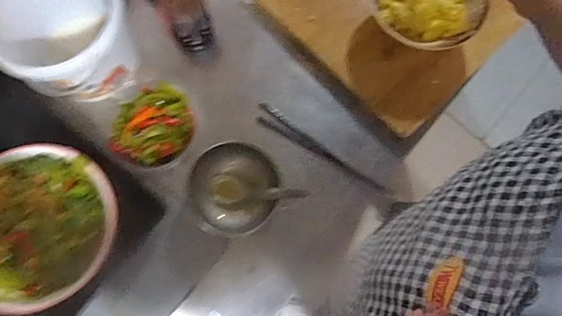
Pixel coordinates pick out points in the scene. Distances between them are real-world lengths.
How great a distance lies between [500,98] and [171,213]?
1.26 metres

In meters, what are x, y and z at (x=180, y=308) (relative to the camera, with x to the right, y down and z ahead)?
(-0.140, 0.210, 0.589)

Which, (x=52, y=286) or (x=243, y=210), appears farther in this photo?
(x=243, y=210)

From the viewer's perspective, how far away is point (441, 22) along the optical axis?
0.62 meters

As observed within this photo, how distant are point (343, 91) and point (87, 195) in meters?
0.39

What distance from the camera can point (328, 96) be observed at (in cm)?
65.7

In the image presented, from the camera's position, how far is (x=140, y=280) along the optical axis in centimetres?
57.5

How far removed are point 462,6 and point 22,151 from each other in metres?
0.64

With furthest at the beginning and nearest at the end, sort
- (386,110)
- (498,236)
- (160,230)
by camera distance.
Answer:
1. (386,110)
2. (160,230)
3. (498,236)

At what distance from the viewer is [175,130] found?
0.60 m

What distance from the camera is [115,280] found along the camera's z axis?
0.56 meters

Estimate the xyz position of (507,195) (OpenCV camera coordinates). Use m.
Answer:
(0.143, 0.024, 0.266)

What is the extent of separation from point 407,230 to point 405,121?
33.5cm

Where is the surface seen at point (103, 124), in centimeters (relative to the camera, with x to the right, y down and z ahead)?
(-27.1, -5.0, 64.3)

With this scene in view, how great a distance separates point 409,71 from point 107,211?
47.0 centimetres

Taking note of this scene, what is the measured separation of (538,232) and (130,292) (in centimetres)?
50.5

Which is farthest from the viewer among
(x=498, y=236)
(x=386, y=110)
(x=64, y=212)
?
(x=386, y=110)

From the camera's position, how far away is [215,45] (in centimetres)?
66.4

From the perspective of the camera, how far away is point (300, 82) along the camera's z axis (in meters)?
0.66

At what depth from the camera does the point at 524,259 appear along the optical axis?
0.744 ft

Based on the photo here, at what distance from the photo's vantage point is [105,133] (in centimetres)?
64.3

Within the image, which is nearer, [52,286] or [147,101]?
[52,286]

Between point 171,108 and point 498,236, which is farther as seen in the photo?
point 171,108
